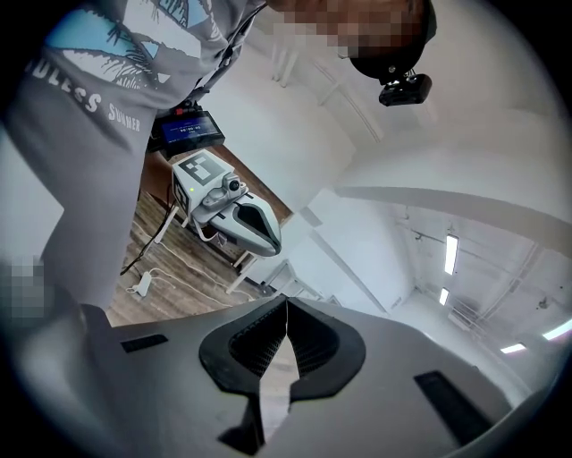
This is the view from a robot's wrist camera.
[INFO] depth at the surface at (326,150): 1.92 m
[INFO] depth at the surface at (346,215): 2.27 m
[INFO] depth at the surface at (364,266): 2.77 m
